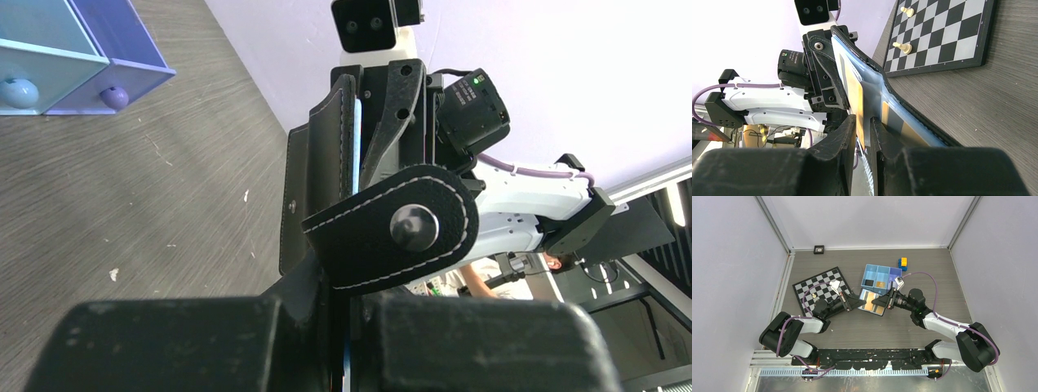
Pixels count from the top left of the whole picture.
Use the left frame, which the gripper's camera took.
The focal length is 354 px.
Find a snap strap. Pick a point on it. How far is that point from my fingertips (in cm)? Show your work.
Where the fingertips would meet: pixel (338, 240), depth ~ 14.9 cm
Snap strap: pixel (408, 229), depth ~ 6.9 cm
Ahead = object depth - fingertip depth = 6.9 - 14.9 = -8.0 cm
Right of the fingertips ~ 1.5 cm
Down from the fingertips ~ -1.2 cm
Distance = sqrt(ahead**2 + right**2 + down**2) = sqrt((-8.0)**2 + 1.5**2 + (-1.2)**2) = 8.2 cm
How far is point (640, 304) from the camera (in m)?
4.127
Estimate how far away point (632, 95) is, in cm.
68.0
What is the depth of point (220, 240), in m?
0.392
